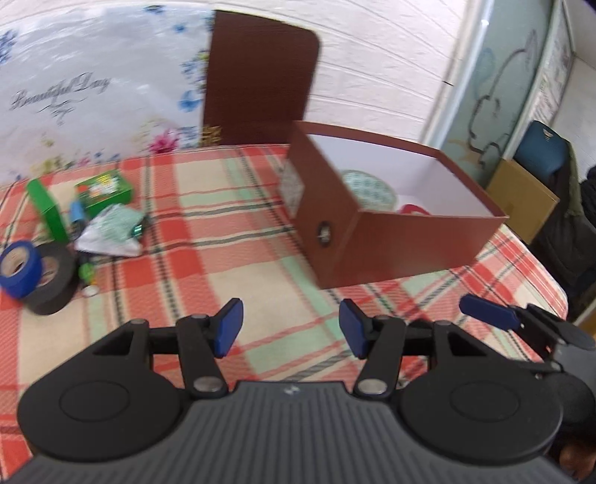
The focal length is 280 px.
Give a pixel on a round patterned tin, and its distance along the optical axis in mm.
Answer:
[367, 190], 410 mm

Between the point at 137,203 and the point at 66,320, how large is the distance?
0.17 meters

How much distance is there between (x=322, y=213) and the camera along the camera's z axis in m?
0.28

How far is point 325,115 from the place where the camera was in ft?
1.85

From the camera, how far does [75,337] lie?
6.61 inches

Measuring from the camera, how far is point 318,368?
211mm

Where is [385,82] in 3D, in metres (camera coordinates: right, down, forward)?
(0.235, -0.384, 0.570)

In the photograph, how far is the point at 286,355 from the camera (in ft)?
0.70

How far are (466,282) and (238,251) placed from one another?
31.9 cm

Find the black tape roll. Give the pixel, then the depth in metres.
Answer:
(52, 283), 0.178 metres

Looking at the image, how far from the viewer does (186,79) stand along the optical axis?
35.8 cm

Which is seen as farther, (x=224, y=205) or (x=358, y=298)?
(x=224, y=205)

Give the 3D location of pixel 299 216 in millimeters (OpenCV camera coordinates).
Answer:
(12, -27, 327)

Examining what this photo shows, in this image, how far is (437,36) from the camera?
523 millimetres

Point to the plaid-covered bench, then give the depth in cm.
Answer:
[231, 209], 33.8 cm

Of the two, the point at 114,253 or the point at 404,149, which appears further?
the point at 404,149

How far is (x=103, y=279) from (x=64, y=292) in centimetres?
4.3

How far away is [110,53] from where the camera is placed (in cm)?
26.5

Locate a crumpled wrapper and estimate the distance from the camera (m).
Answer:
[112,231], 0.224 m

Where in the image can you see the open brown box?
(391, 246)

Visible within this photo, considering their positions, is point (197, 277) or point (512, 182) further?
point (512, 182)

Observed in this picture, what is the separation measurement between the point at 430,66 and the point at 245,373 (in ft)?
2.72
